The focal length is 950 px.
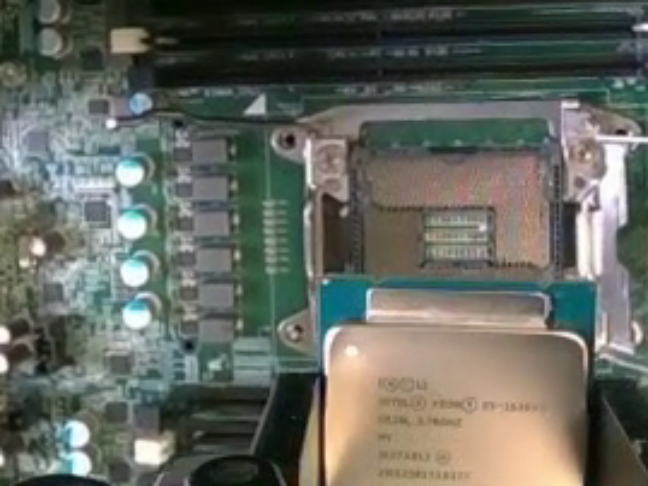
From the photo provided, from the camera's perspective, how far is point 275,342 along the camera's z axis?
0.947ft

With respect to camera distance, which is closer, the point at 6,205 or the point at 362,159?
the point at 362,159

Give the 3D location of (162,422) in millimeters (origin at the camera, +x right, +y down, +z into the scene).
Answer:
(-46, 51, 287)

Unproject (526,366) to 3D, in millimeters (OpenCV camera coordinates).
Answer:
(30, 18, 142)

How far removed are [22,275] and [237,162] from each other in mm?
76

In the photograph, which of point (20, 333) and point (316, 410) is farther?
point (20, 333)

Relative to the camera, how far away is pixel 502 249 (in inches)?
10.50

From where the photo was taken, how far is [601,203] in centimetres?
25.7

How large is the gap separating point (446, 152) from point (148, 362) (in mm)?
111

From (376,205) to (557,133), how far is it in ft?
0.180

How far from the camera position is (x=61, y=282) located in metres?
0.295

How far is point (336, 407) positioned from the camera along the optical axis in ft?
0.484

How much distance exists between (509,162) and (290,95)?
0.066m

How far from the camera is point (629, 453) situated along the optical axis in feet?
0.406

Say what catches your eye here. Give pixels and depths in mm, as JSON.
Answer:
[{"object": "cpu", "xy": [451, 441], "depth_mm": 145}, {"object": "socket", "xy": [451, 212], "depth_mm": 267}]

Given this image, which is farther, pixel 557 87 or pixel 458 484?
pixel 557 87

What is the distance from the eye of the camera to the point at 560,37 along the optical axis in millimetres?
256

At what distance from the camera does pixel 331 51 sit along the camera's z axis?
0.269 m
